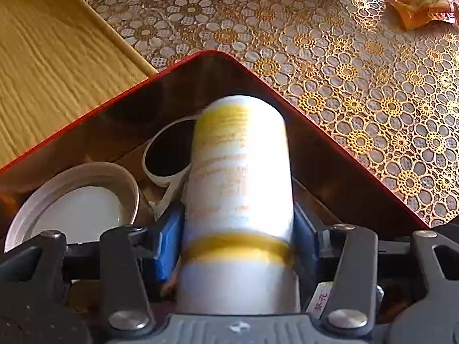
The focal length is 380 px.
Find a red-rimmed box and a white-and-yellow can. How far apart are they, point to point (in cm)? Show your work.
Red-rimmed box: pixel (319, 136), depth ≈ 18.1 cm
White-and-yellow can: pixel (238, 187), depth ≈ 12.3 cm
Gap in the image plane ≈ 4.2 cm
Depth gap = 18.1 - 12.3 = 5.8 cm
Straight-line distance = sqrt(gap in the image plane^2 + depth gap^2) = sqrt(4.2^2 + 5.8^2) = 7.2 cm
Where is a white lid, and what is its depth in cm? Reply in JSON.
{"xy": [78, 212], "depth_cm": 16.3}
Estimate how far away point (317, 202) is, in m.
0.216
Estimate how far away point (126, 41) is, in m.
0.286
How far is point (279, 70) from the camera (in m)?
0.291
